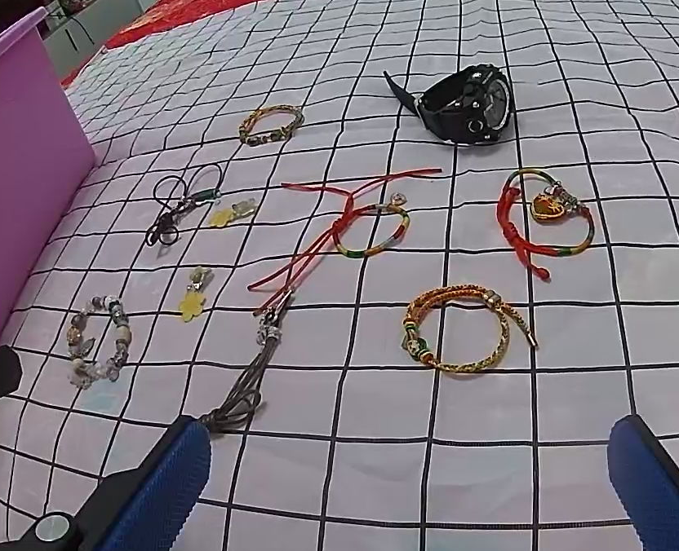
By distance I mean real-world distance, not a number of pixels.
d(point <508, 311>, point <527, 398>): 2.0 in
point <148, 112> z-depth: 21.5 in
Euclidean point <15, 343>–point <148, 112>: 12.5 in
